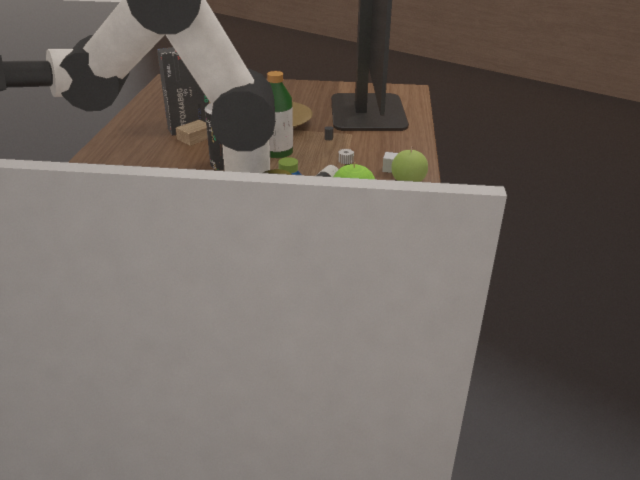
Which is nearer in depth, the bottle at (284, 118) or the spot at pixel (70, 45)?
The bottle at (284, 118), I think.
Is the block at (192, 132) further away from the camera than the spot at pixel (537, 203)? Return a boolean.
False
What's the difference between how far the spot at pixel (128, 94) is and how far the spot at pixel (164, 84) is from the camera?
It's 7.4 ft farther away.
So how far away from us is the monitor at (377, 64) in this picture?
About 3.9 ft from the camera.
